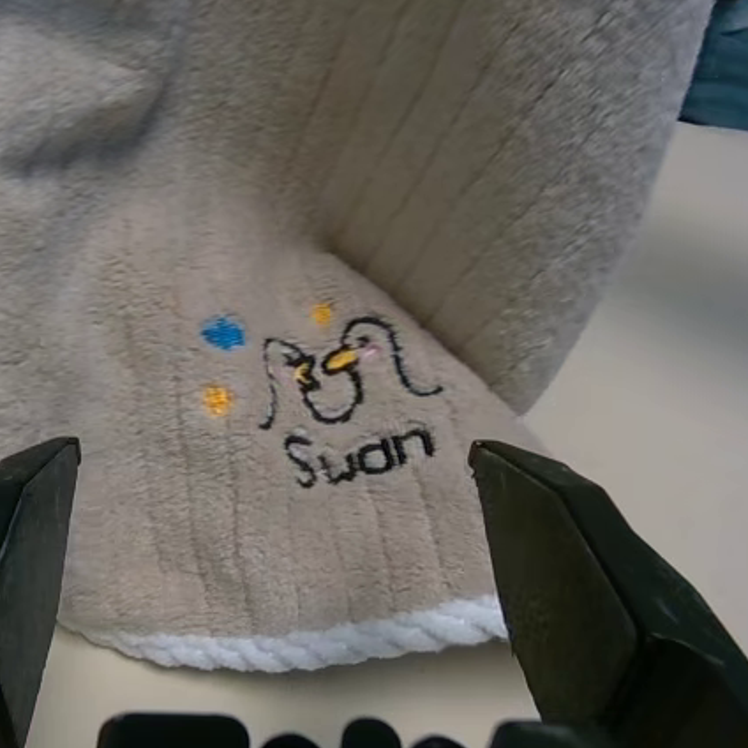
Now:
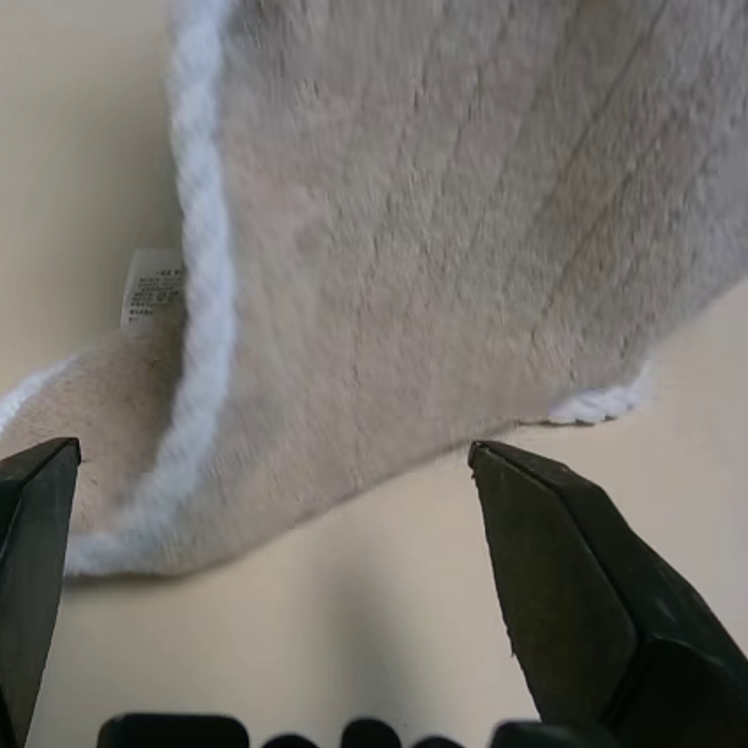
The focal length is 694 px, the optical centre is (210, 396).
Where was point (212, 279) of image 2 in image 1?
moved
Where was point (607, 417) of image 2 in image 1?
hidden
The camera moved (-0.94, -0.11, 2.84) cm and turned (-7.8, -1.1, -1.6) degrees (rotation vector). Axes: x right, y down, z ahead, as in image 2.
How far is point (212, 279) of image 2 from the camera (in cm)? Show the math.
Same point in image 1: it moved, so can't triangulate
Depth by eye ≈ 12.7 cm
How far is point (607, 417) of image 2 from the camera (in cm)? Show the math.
Same point in image 1: hidden, so can't triangulate
Depth by eye ≈ 20.4 cm
